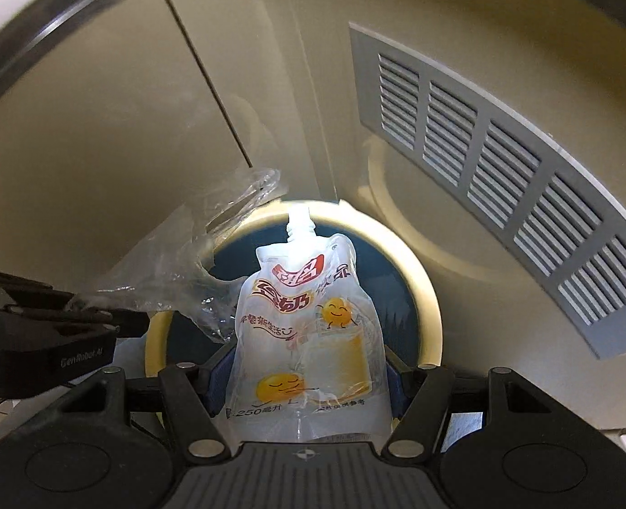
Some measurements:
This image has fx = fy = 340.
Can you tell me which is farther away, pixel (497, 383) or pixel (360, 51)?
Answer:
pixel (360, 51)
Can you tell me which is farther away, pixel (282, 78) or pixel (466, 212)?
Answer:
pixel (282, 78)
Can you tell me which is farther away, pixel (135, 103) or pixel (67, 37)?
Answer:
pixel (135, 103)
